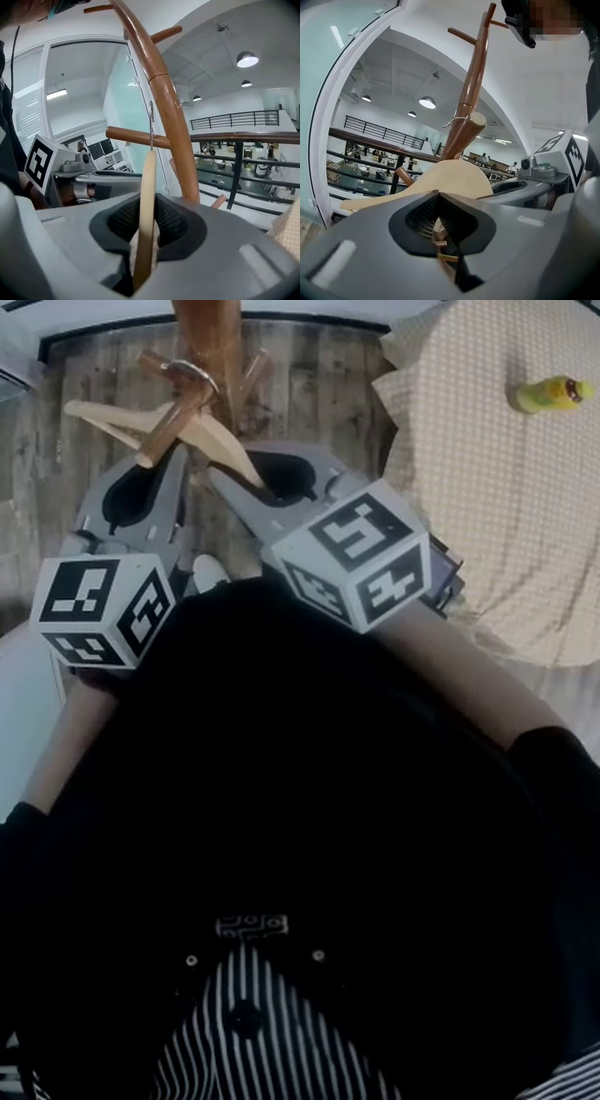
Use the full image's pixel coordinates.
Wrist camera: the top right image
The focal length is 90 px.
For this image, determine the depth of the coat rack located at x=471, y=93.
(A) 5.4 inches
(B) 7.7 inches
(A) 5.4 inches
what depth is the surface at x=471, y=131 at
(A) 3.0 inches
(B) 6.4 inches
(A) 3.0 inches
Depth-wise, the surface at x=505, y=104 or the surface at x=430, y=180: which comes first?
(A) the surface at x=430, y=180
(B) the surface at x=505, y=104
(A) the surface at x=430, y=180
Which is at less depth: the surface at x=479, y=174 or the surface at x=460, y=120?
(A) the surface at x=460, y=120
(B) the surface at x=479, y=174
(B) the surface at x=479, y=174
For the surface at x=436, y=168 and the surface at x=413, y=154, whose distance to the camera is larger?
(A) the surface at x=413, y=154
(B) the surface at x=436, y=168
(A) the surface at x=413, y=154
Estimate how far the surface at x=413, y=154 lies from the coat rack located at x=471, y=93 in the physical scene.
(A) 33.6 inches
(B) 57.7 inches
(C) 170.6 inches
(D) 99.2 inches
(A) 33.6 inches
